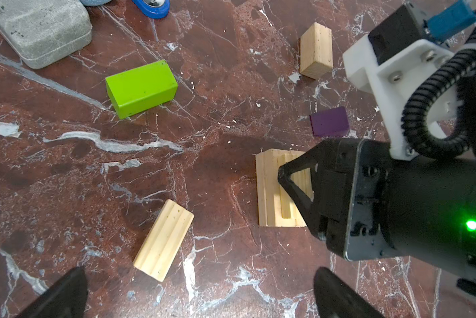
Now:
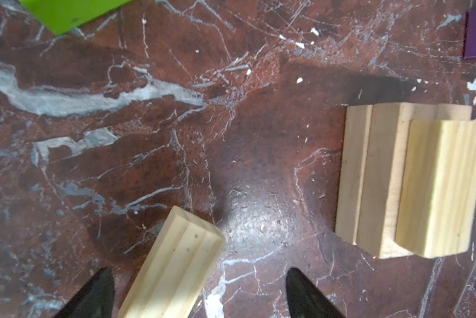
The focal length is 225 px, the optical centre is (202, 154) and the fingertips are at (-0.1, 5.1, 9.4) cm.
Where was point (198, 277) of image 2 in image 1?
[179, 234]
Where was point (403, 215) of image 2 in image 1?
[283, 202]
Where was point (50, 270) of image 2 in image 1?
[99, 231]
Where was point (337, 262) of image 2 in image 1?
[264, 245]
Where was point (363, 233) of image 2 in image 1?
[269, 217]
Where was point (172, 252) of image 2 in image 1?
[166, 218]
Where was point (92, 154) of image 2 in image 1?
[128, 170]
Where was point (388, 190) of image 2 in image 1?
[274, 189]
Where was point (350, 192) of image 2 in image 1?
[261, 197]
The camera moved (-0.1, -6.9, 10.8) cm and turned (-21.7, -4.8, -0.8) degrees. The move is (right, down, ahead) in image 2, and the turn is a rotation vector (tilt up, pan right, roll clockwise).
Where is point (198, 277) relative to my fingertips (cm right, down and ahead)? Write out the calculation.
Same point in image 1: (179, 234)
Lens distortion: small
Without the rotation = (179, 234) rotated by (21.7, 4.8, 0.8) degrees = (198, 145)
Disparity in y = 145 - 277 = -132 px
Pixels from centre = 145 - 154 = -9 px
Depth = (focal length * move down - pixels from centre * move ahead) / disparity = (225 * (-6.9) - (-9) * 10.8) / (-132) = (-1552.5 - (-97.2)) / (-132) = -1455.3 / (-132) = 11.0 cm
Right of the camera: about -0.2 cm
Down from the camera: about 5.6 cm
From the fingertips = (right, down, depth) - fingertips = (-0.2, 5.6, 11.0) - (-0.1, 5.1, 9.4) = (-0.1, 0.5, 1.6) cm
Would the fingertips close on that exact spot? maybe
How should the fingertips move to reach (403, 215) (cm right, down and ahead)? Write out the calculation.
Same point in image 1: (283, 202)
Lens distortion: small
Without the rotation = (283, 202) rotated by (21.7, 4.8, 0.8) degrees = (304, 117)
Disparity in x = 304 - 403 = -99 px
Pixels from centre = 304 - 202 = 102 px
Depth = (focal length * move right - pixels from centre * move ahead) / disparity = (225 * (-0.1) - 102 * 10.8) / (-99) = (-22.5 - 1101.6) / (-99) = -1124.1 / (-99) = 11.4 cm
Right of the camera: about 10.3 cm
Down from the camera: about 2.9 cm
From the fingertips = (right, down, depth) - fingertips = (10.3, 2.9, 11.4) - (-0.1, 5.1, 9.4) = (10.4, -2.2, 2.0) cm
Would the fingertips close on that exact spot? no
